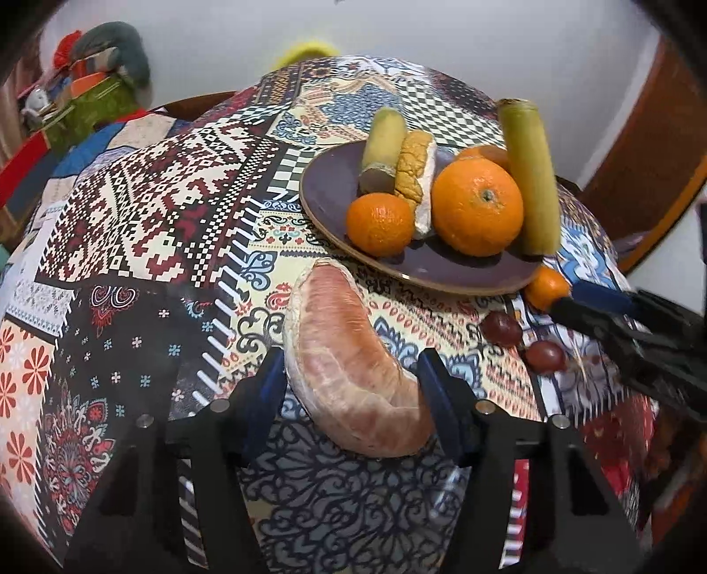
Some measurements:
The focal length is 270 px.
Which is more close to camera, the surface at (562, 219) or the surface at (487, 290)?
surface at (487, 290)
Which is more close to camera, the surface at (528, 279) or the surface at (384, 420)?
surface at (384, 420)
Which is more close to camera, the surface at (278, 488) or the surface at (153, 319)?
surface at (278, 488)
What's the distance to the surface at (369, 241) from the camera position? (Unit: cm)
13.4
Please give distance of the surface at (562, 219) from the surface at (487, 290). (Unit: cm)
21.8
